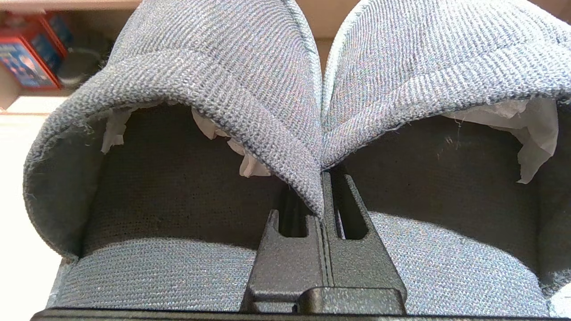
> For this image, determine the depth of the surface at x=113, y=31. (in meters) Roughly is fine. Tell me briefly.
The surface at x=113, y=31 has a depth from the camera of 1.16 meters.
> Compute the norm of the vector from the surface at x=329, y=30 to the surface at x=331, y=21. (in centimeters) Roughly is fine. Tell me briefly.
The surface at x=331, y=21 lies at a distance from the surface at x=329, y=30 of about 3 centimeters.
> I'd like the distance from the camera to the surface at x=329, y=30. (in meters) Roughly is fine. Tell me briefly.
The surface at x=329, y=30 lies at roughly 1.20 meters from the camera.
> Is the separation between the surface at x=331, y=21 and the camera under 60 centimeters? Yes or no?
No.
